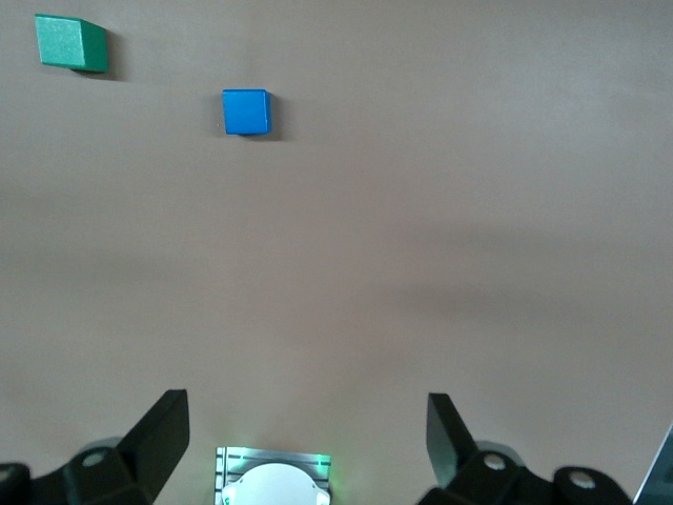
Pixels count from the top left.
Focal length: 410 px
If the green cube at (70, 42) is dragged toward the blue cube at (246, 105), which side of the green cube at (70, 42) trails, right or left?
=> Left
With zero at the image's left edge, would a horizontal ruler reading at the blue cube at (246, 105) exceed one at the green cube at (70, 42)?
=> Yes
